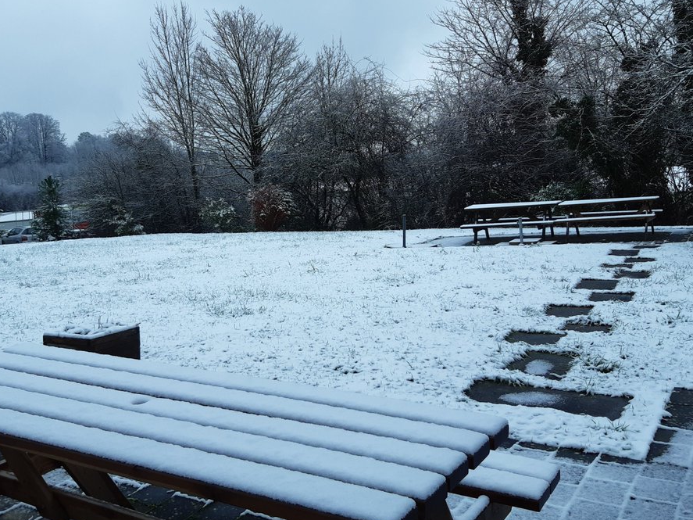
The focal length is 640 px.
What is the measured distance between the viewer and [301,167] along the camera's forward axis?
64.3ft

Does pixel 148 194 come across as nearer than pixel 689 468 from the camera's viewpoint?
No

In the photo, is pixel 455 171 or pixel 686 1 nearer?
pixel 686 1

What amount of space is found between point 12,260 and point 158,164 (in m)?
11.5

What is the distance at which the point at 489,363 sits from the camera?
4459mm

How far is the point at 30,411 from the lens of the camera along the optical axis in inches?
71.5

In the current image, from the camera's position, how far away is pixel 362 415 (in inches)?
69.2

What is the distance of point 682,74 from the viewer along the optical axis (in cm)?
954

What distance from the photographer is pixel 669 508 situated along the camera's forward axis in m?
2.49

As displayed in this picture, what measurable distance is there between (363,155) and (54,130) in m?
41.6

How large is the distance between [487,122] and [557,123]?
1.97 m

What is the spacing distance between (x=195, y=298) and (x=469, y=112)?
11801mm

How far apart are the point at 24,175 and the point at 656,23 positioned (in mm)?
45176

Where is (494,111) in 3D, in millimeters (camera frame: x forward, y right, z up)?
(16779, 3836, 3862)

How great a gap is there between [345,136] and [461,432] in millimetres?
18021

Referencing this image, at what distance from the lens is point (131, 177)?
2245cm

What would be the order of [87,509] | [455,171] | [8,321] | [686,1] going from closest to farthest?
[87,509] → [8,321] → [686,1] → [455,171]

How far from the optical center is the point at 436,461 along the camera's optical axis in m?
1.42

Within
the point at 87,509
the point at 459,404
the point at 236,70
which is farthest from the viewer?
the point at 236,70

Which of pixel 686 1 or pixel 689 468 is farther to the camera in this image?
pixel 686 1

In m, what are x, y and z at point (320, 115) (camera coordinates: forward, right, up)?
(19.50, -0.80, 4.43)

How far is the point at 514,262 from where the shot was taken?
896 cm

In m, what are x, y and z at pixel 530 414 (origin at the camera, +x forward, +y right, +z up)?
(3.53, 0.99, -0.82)
